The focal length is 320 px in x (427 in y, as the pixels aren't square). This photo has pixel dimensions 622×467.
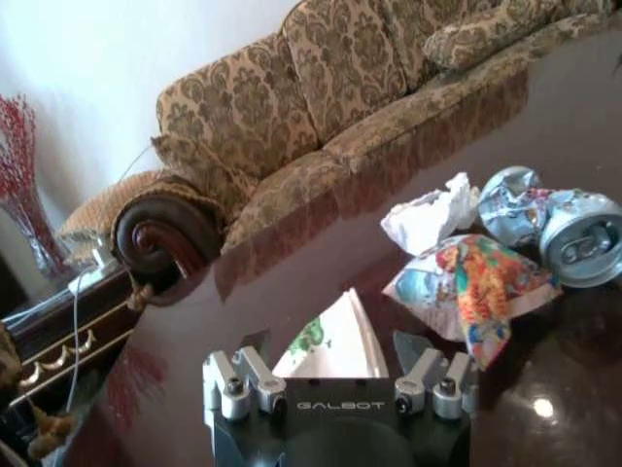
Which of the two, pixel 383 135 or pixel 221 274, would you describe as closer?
pixel 221 274

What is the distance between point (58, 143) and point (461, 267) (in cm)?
217.5

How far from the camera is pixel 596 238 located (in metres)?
0.233

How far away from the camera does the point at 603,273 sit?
0.753 feet

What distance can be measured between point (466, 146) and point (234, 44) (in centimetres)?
157.9

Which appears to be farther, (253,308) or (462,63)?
(462,63)

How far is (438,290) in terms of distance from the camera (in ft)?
0.816

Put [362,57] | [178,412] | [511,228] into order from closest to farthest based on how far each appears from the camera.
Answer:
[511,228] → [178,412] → [362,57]

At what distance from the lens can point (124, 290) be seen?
1169 millimetres

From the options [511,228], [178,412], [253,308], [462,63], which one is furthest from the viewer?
[462,63]

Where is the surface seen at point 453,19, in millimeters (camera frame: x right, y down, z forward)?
(717, -843, 1620)

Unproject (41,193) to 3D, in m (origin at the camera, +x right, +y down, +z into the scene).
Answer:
(-1.539, -0.189, 1.762)

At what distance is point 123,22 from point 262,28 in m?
0.737

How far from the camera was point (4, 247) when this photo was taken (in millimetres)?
1793

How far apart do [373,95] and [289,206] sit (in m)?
0.804

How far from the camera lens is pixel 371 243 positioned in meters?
0.446

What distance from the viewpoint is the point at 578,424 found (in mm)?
172

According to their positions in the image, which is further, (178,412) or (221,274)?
(221,274)

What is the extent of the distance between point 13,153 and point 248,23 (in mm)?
1326

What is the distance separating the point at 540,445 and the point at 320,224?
453mm

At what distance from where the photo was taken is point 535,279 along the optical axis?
9.14 inches

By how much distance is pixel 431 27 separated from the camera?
161.9 cm

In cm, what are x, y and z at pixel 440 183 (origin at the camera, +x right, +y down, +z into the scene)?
(19.8, -6.4, 49.5)
